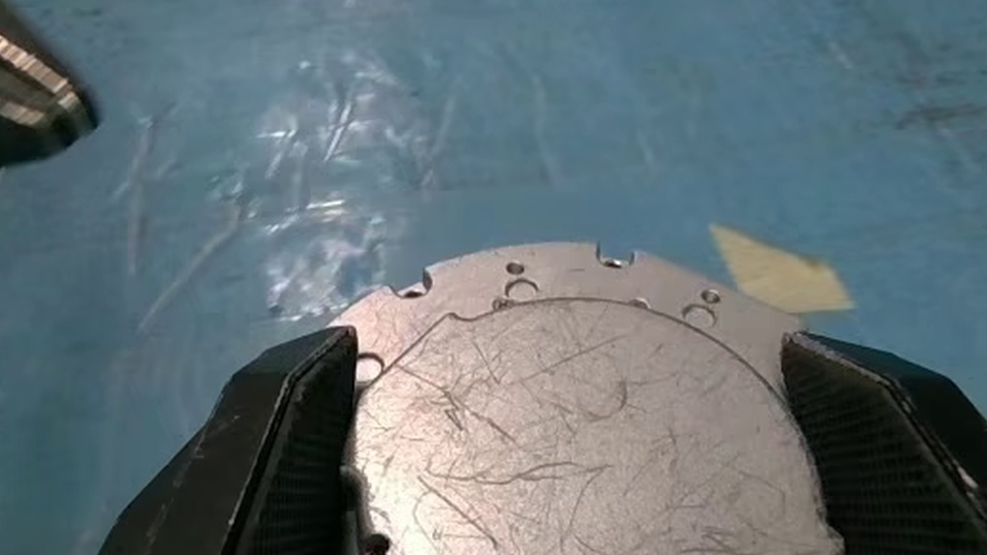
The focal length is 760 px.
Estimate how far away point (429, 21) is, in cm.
24.6
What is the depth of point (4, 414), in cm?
14.9
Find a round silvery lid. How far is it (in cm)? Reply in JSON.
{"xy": [601, 548], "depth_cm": 7.9}
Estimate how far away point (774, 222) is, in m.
0.191
